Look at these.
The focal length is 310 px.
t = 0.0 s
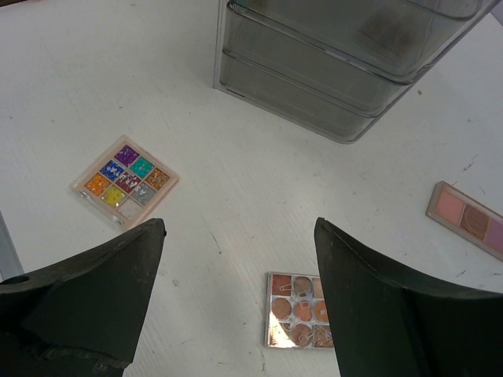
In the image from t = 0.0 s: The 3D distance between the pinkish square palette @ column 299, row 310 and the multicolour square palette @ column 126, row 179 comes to 20.5 cm.
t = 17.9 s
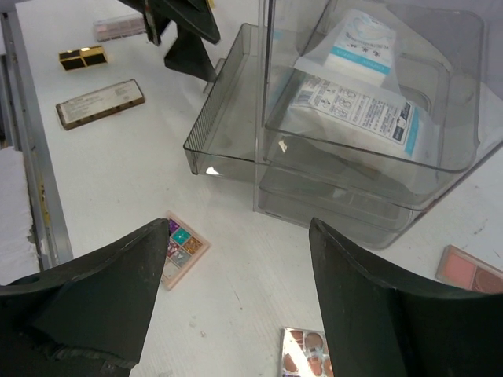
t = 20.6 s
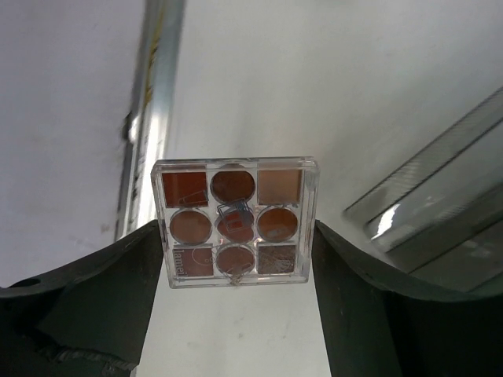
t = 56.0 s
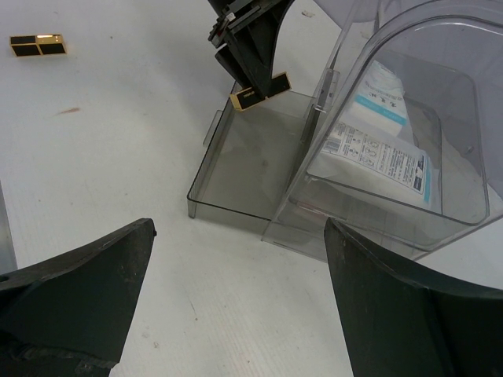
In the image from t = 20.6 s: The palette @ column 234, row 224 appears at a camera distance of 13.5 cm.
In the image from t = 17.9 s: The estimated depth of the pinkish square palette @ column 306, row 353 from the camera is 31.9 cm.
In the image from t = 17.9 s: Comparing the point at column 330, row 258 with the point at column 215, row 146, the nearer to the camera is the point at column 330, row 258.
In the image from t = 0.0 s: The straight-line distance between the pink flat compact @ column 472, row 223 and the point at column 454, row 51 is 25.8 cm.
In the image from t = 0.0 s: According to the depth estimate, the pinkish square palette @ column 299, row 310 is 28.5 cm from the camera.
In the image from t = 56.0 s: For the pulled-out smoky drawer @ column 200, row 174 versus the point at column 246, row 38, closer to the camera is the point at column 246, row 38.
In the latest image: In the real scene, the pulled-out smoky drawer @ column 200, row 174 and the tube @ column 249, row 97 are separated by 12.2 cm, point to point.
